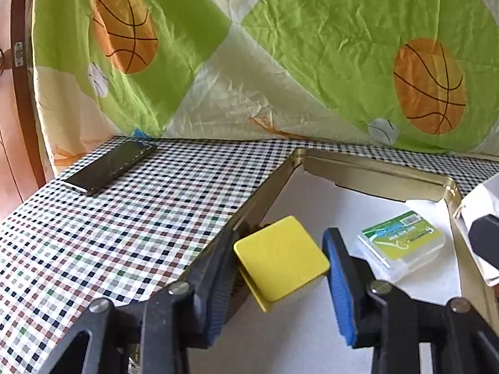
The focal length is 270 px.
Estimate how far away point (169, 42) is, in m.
0.370
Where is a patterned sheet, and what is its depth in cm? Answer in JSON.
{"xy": [66, 249], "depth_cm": 20.0}
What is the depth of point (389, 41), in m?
0.354
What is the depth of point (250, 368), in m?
0.128
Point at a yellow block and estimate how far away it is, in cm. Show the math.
Pixel: (278, 257)
Endpoints: (245, 280), (311, 237)
Apparent size = √((311 − 245)² + (280 − 237)²) = 79 px
True size ≈ 3.0 cm
Distance = focal length × true size ÷ apparent size = 270 × 3.0 ÷ 79 = 10.3 cm
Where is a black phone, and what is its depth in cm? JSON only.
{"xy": [91, 179], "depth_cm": 31.1}
